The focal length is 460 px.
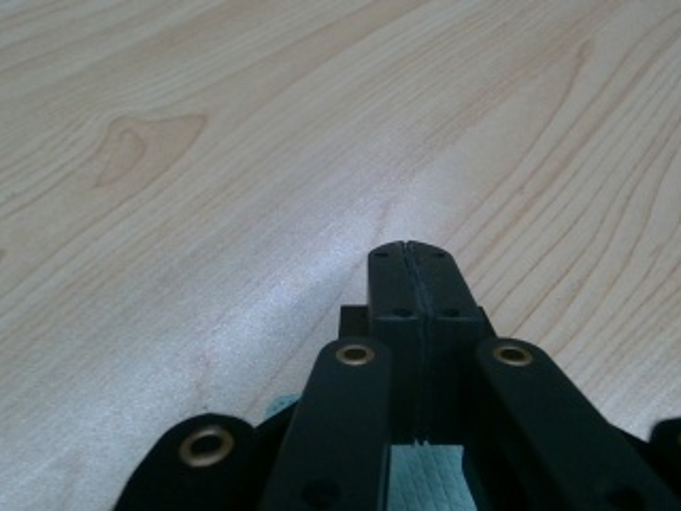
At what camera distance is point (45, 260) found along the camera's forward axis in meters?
0.123

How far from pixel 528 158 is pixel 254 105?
0.091m

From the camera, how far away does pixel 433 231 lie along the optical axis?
5.23 inches

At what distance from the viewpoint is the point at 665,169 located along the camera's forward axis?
149mm

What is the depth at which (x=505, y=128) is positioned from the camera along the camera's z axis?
0.152m

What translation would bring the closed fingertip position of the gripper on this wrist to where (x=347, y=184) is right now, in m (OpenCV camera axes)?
(-0.012, -0.029, 0.026)

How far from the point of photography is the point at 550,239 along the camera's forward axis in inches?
5.26

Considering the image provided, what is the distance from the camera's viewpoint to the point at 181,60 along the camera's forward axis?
0.159 m

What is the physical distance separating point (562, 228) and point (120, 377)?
0.415 ft

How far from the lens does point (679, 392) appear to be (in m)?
0.114

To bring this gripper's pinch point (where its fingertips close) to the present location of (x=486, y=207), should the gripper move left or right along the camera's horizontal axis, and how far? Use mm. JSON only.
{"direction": "right", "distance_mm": 30}

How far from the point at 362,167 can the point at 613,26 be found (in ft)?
0.423

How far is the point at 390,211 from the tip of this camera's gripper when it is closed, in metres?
0.030

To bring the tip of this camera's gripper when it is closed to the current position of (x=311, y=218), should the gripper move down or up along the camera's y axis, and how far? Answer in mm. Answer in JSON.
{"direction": "up", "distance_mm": 18}

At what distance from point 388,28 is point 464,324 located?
0.136m

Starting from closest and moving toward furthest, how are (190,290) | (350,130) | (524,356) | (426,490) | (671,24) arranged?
(524,356)
(426,490)
(190,290)
(350,130)
(671,24)

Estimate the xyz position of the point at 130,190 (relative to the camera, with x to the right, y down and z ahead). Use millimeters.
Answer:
(-60, -19, 134)

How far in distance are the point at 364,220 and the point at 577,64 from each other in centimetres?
10.9

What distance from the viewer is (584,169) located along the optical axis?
146 mm

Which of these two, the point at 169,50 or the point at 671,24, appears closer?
the point at 169,50

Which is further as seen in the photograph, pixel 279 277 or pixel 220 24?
pixel 220 24

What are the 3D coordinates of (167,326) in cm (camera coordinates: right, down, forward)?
(-4.3, 1.8, 11.6)

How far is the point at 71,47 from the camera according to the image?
15.8cm

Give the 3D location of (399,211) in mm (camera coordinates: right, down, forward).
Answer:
(17, -13, 135)

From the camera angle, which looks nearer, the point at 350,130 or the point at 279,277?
the point at 279,277

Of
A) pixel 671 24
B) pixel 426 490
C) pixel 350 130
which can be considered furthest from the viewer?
pixel 671 24

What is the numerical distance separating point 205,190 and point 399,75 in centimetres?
7.9
